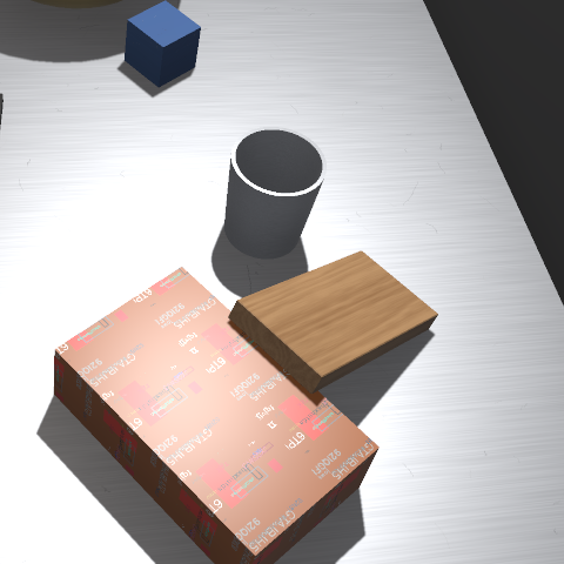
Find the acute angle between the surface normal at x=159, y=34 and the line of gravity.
1 degree
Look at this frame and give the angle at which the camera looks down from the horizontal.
50 degrees
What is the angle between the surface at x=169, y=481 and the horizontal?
90 degrees
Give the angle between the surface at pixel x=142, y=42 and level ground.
90 degrees
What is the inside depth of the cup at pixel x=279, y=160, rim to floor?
53 mm
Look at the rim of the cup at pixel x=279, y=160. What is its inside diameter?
47 mm
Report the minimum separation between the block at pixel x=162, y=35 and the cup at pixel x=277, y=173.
105 mm
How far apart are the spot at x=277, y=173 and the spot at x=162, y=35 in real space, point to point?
124 mm
